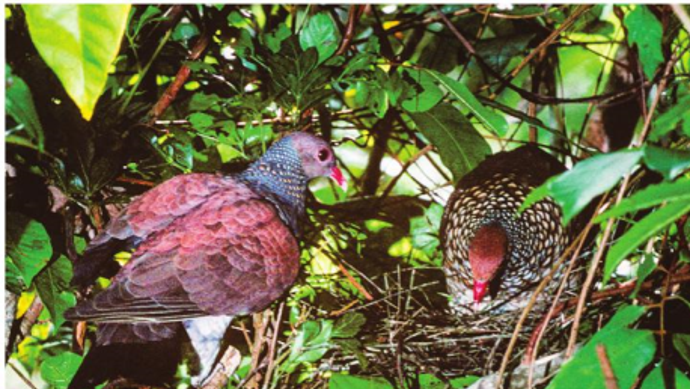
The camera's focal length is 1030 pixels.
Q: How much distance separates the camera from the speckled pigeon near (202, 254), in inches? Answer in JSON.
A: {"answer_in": 40}
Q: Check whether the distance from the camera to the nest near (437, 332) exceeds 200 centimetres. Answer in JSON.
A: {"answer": false}
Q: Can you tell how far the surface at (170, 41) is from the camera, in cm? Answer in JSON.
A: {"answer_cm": 106}
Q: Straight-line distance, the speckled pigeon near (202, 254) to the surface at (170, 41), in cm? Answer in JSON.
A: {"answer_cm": 23}
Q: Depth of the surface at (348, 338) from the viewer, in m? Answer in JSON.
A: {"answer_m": 1.07}
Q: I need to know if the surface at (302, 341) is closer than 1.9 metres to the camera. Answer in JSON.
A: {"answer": true}
